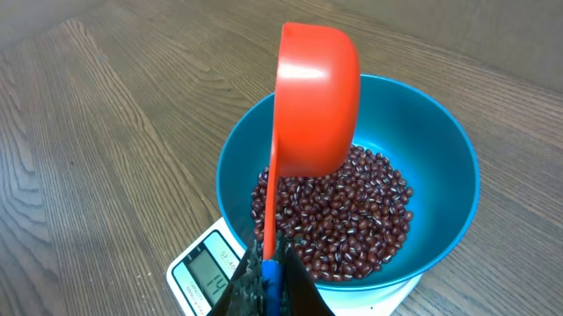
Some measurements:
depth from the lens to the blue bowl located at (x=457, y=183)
7.0 inches

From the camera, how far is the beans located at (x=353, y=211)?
8.5 inches

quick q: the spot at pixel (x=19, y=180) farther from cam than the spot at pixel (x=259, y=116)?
yes

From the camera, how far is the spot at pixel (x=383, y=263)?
7.8 inches

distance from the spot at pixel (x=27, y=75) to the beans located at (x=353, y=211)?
26.2 inches

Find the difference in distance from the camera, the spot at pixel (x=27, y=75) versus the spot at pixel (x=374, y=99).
12.3 inches

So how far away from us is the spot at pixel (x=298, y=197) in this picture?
8.9 inches

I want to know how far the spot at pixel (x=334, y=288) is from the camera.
5.6 inches

